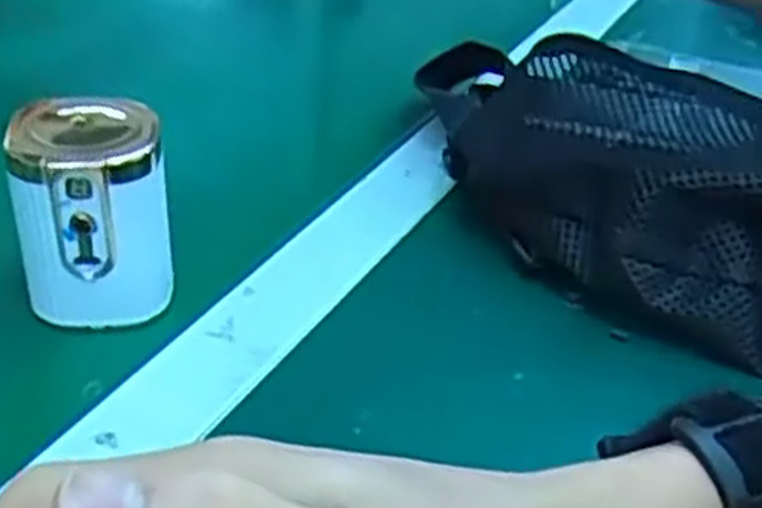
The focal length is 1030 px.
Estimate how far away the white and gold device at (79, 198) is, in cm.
39.7
